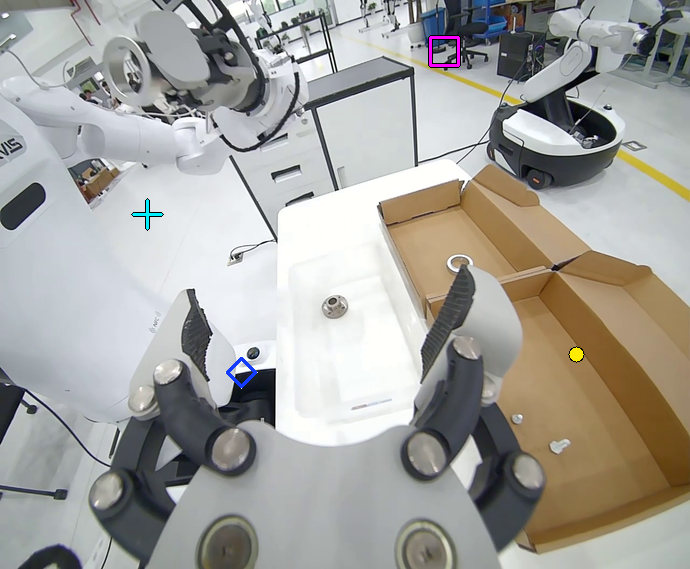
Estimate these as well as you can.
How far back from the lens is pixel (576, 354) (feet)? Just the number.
1.2
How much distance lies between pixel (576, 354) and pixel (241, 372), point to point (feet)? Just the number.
2.8
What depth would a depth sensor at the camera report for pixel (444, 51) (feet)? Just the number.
12.7
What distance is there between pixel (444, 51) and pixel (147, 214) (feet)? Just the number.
16.1
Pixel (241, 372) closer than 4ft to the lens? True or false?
True
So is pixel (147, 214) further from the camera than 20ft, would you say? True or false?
False
